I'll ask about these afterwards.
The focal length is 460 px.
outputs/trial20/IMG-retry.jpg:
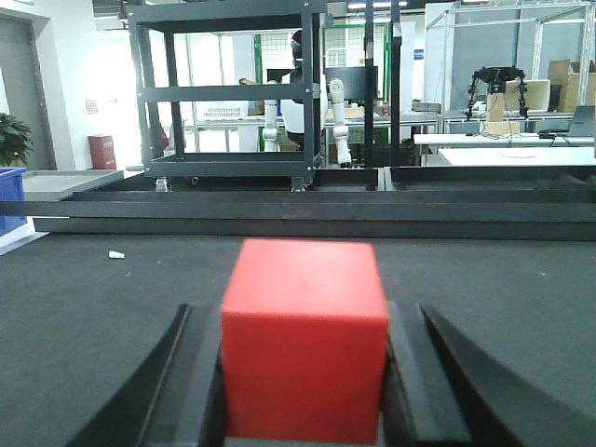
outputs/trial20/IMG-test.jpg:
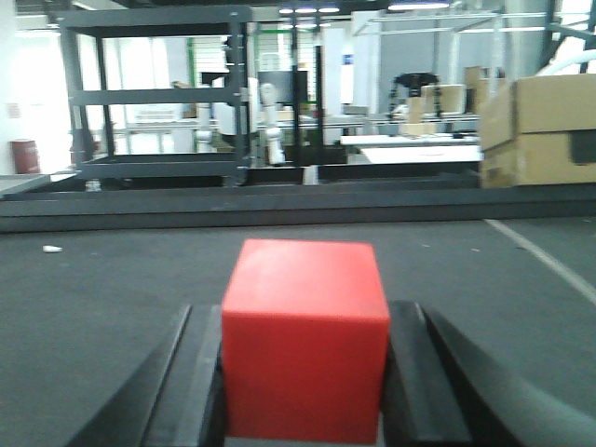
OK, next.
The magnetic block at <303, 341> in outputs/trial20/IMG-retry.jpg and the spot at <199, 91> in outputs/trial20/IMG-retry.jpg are 176.1 cm apart.
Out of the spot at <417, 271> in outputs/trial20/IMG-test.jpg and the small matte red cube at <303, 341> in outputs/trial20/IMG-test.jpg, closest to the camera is the small matte red cube at <303, 341> in outputs/trial20/IMG-test.jpg.
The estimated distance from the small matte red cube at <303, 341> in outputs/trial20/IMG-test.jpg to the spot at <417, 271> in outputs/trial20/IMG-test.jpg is 78.8 cm.
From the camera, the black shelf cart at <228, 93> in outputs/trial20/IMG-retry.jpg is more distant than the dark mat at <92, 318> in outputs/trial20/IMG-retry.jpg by 101.8 cm.
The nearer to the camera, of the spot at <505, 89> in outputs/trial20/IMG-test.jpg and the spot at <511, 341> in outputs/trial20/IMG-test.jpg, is the spot at <511, 341> in outputs/trial20/IMG-test.jpg.
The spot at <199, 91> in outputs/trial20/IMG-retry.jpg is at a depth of 174.5 cm.
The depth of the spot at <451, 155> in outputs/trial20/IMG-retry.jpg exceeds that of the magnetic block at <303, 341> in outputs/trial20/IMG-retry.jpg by 229.1 cm.
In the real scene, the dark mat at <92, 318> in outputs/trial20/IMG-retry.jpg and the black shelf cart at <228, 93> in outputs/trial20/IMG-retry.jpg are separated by 117.9 cm, point to point.
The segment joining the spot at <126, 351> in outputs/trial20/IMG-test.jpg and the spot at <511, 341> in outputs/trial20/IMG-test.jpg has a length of 50.8 cm.
